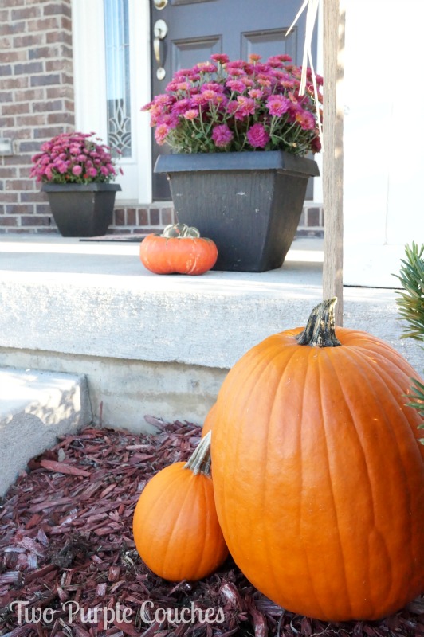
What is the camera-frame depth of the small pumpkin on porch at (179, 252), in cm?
194.6
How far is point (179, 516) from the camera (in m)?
1.09
